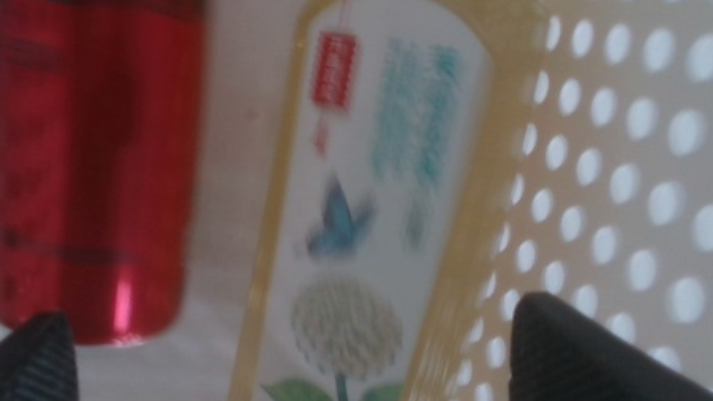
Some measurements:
The off-center distance of the bottle at <421, 27> from the gripper centerline is 3.1 centimeters to the right.
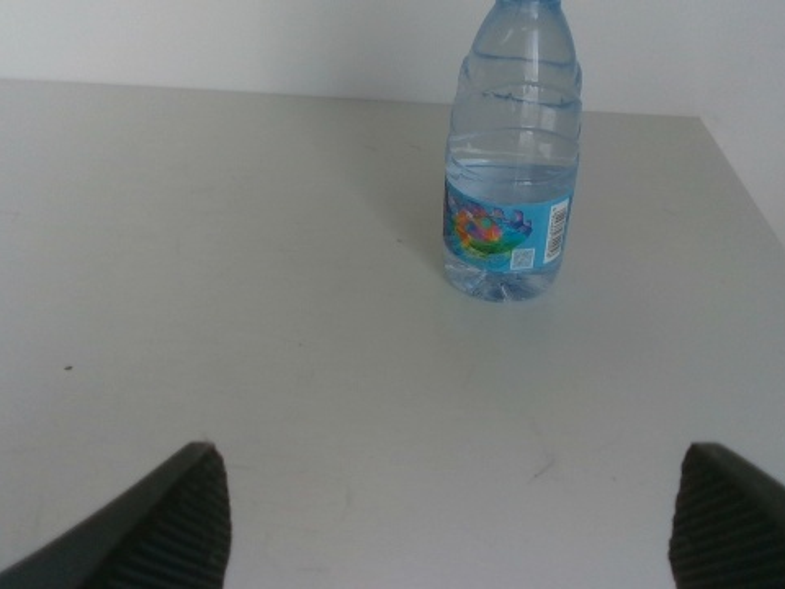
The off-center distance of the bottle at <512, 144> from the gripper centerline is 3.7 centimeters to the right.
